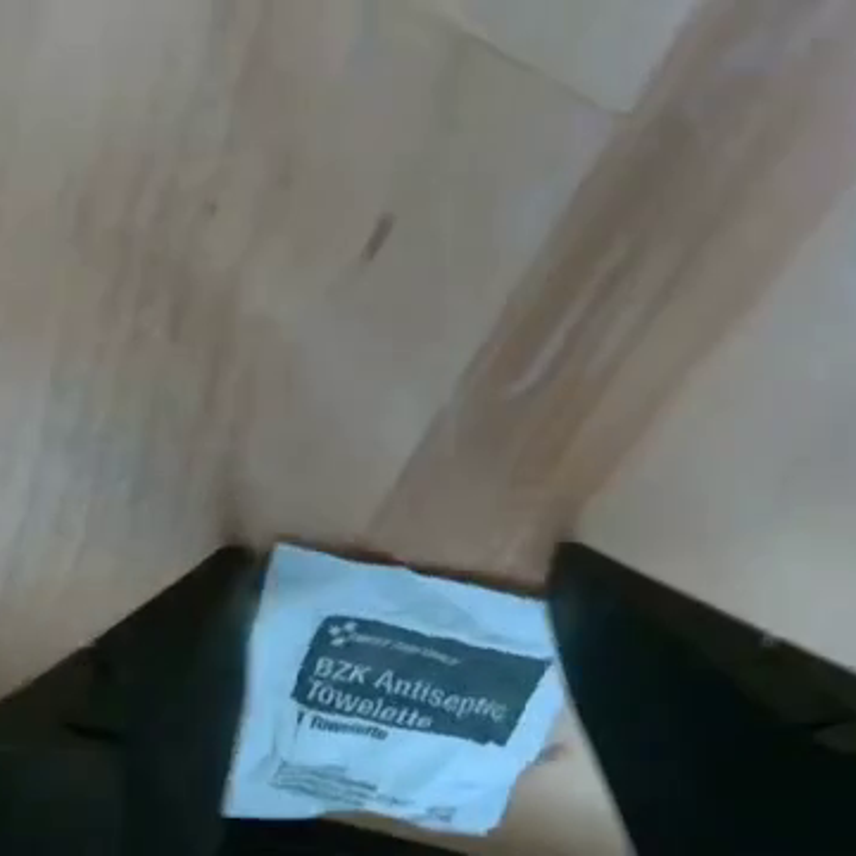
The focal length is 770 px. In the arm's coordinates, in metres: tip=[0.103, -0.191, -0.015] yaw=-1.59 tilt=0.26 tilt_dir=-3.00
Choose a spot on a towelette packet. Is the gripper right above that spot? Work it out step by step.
Towelette packet: at (267, 690)
Where the gripper would land: (393, 570)
Error right in the picture ≈ -0.019 m
Error up in the picture ≈ -0.016 m
Picture right, in the arm's axes = (cos(yaw), sin(yaw)) = (cos(-1.59), sin(-1.59)) = (-0.019, -1.000)
Picture up, in the arm's axes = (-sin(yaw), cos(yaw)) = (1.000, -0.019)
Move = error right × picture right + error up × picture up = -0.019 × (-0.019, -1.000) + (-0.016) × (1.000, -0.019) = (-0.016, 0.019) m
Goal = tip + move = (0.103, -0.191) + (-0.016, 0.019) = (0.087, -0.172) m
Length of the move = √((-0.016)² + 0.019²) = 0.025 m
Lined up (within 0.02 m)? 0.025 ≥ 0.02, so no
